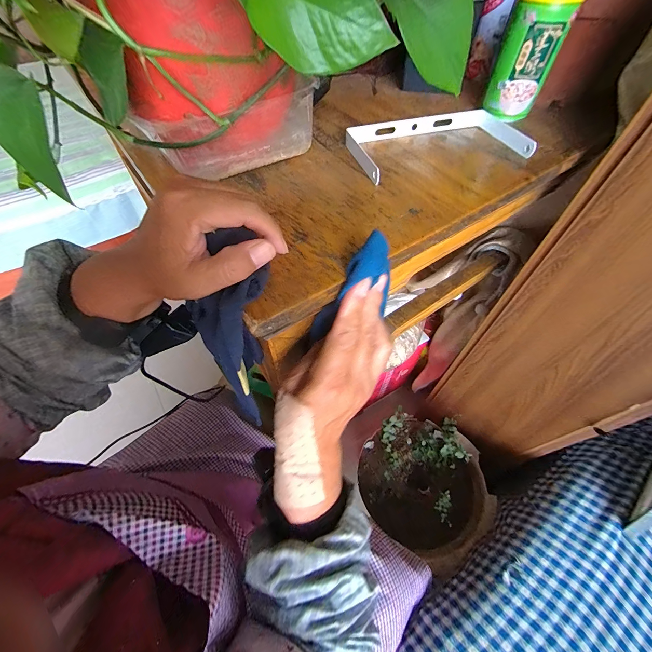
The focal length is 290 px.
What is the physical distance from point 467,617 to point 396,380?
1.928 feet

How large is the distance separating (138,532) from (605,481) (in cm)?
73.0

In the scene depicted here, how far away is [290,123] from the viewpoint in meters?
0.288

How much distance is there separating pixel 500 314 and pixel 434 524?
0.542 metres

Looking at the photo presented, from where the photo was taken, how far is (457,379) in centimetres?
69.4

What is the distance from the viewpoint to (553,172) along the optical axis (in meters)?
0.324

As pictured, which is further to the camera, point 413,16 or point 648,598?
point 648,598

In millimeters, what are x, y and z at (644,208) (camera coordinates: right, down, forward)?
(331, -122, 302)

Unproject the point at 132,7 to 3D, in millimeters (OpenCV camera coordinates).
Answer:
(-127, -209, 190)

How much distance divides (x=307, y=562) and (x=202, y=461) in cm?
34.9

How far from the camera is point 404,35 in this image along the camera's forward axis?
0.663 feet

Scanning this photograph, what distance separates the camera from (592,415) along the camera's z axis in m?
0.455

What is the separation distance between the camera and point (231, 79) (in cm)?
23.1

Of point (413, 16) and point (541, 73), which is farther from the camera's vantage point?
point (541, 73)

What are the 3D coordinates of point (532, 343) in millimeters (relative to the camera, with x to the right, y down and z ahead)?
(344, 29, 484)

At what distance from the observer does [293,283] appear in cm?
21.5

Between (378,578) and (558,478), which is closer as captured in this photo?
(378,578)

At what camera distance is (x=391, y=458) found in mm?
724

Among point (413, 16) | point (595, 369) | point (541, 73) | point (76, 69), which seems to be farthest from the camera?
point (595, 369)

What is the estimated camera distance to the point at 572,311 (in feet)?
1.339

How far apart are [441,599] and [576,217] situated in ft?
1.970

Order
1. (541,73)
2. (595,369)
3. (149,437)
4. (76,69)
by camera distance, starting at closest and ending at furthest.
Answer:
(76,69)
(541,73)
(595,369)
(149,437)

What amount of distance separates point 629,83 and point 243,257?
1.673 feet
